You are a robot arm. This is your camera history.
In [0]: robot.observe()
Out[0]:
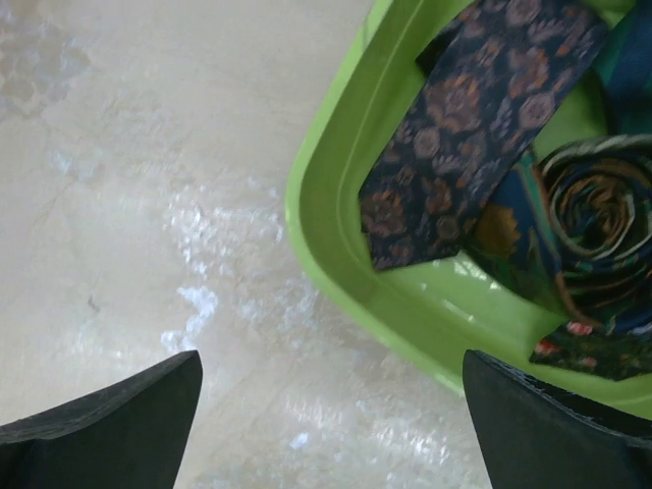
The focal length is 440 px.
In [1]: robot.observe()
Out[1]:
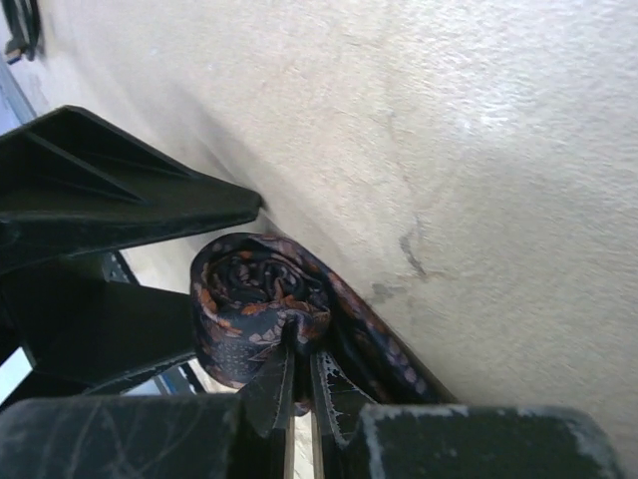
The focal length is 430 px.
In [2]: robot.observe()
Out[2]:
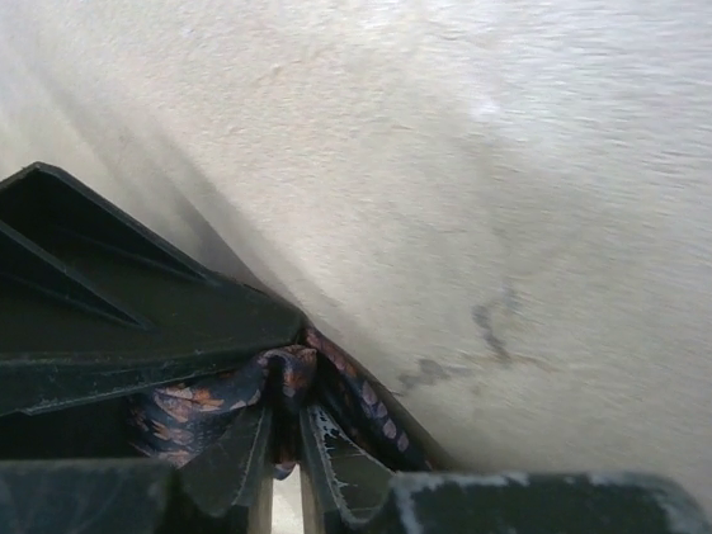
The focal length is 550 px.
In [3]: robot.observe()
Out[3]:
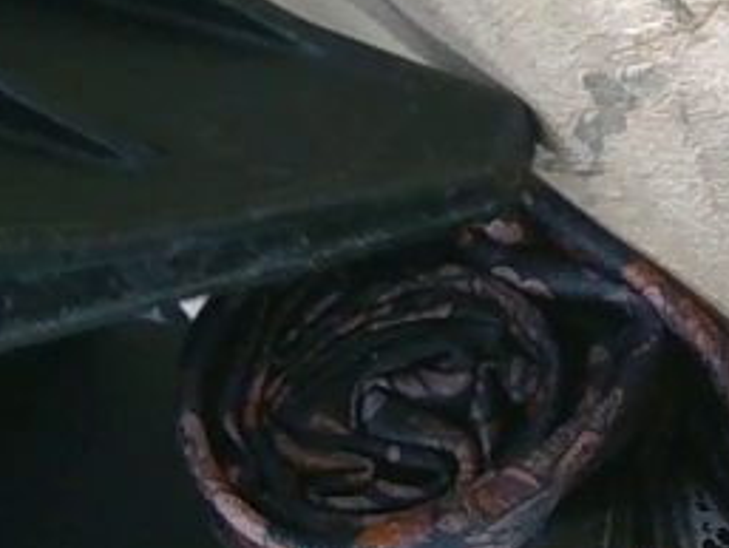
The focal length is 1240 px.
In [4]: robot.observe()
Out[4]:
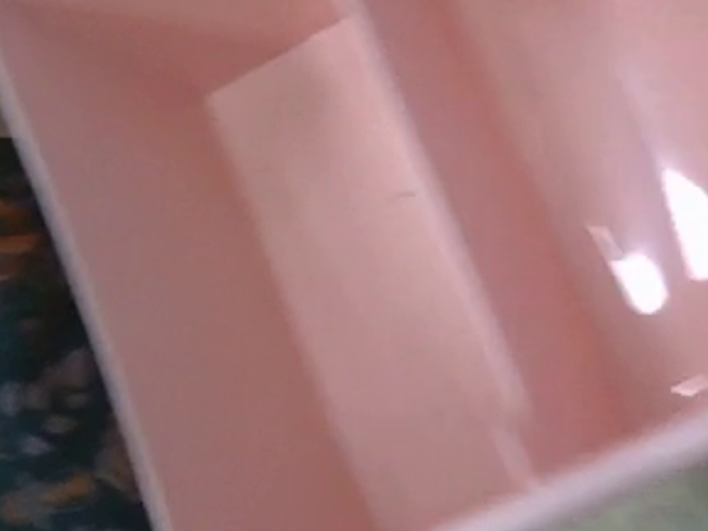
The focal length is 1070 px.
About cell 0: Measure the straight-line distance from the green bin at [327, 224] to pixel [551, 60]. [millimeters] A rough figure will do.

153 mm

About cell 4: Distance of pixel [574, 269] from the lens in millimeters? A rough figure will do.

212 mm

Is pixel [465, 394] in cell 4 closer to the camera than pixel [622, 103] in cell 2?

no

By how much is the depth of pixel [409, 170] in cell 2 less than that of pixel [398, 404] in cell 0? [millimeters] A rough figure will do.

199 mm

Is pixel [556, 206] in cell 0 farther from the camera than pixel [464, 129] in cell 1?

yes

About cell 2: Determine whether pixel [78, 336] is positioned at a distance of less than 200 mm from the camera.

yes

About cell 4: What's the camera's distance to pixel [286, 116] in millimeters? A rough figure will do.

244 mm

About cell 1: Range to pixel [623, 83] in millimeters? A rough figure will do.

64 mm

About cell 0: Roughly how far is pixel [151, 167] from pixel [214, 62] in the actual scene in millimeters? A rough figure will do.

91 mm

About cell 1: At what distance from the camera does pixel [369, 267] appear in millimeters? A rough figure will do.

126 mm

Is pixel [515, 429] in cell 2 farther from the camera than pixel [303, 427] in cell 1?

no

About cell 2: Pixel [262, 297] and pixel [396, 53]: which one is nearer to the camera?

pixel [396, 53]

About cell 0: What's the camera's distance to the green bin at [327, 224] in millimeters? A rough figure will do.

276 mm

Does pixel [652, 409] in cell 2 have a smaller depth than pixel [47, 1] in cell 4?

yes

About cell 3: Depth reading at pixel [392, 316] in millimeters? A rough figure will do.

137 mm

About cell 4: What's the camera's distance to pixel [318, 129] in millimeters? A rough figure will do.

241 mm

